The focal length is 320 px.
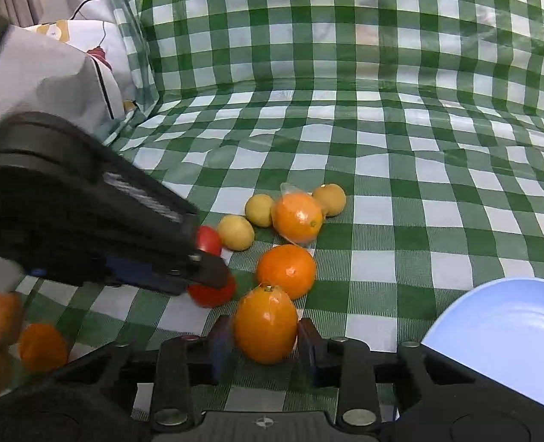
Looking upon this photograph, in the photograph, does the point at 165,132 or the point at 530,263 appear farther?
the point at 165,132

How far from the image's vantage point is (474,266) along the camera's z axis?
0.204 meters

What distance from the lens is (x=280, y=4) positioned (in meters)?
0.384

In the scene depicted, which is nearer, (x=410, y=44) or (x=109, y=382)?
(x=109, y=382)

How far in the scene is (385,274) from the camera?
0.706 feet

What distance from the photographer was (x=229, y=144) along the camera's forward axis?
1.144ft

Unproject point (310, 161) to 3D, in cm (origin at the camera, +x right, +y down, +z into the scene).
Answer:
(3.8, -6.0, 31.3)

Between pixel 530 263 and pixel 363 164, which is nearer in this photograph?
pixel 530 263

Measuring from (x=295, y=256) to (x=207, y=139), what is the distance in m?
0.216

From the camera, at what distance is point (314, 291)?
8.40 inches

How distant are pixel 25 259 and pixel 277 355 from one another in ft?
0.379

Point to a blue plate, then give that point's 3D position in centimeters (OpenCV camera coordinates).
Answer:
(526, 368), at (16.4, 8.9, 13.9)

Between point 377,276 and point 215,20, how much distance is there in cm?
42.5

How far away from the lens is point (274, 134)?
1.162 ft

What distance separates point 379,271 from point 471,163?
7.25 inches

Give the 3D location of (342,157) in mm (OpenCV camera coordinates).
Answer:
(71, -64, 314)

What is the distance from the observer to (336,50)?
0.410 m

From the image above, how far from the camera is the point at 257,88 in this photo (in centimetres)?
46.2
